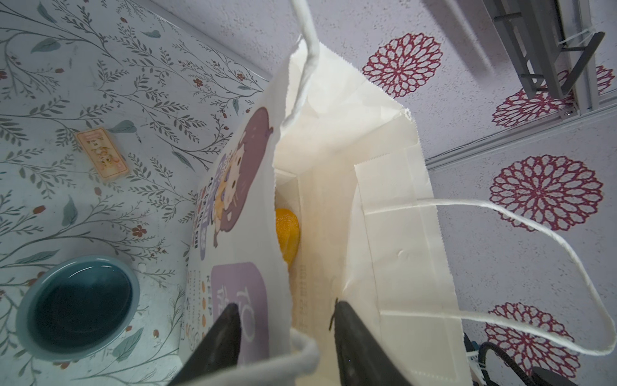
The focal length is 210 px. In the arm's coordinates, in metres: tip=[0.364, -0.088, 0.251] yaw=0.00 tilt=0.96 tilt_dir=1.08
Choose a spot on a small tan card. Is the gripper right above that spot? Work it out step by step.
Small tan card: pixel (97, 145)
Where the gripper would land: (288, 315)
Offset right in the picture ≈ -0.120 m
Offset up in the picture ≈ 0.154 m
Picture right, in the arm's axes = (cos(yaw), sin(yaw)) = (cos(0.00), sin(0.00)) = (1.000, 0.000)
Picture up, in the arm's axes = (-sin(yaw), cos(yaw)) = (0.000, 1.000)
Move = offset right × picture right + offset up × picture up = -0.120 × (1.000, 0.000) + 0.154 × (0.000, 1.000) = (-0.120, 0.154) m
Target = tip + move = (0.364, -0.088) + (-0.120, 0.154) = (0.244, 0.066) m
Length of the move = √((-0.120)² + 0.154²) = 0.195 m
Lined up (within 0.02 m)? 0.195 ≥ 0.02, so no
